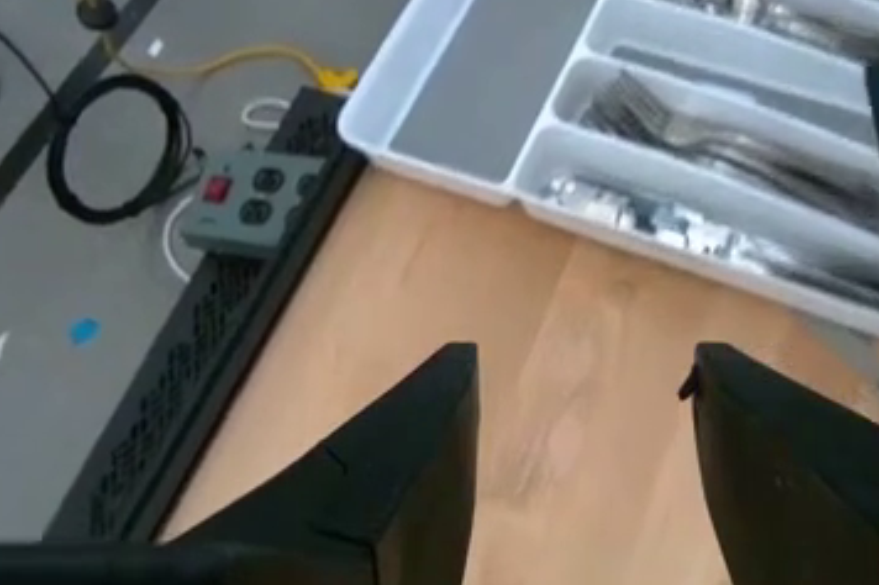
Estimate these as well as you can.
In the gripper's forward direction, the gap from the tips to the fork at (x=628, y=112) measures 43cm.
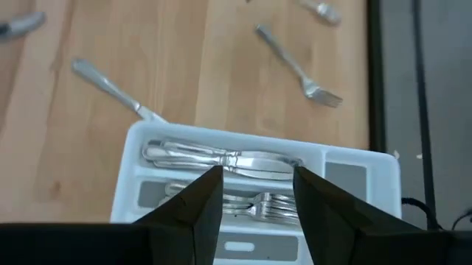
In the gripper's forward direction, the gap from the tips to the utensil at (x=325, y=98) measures 30cm.
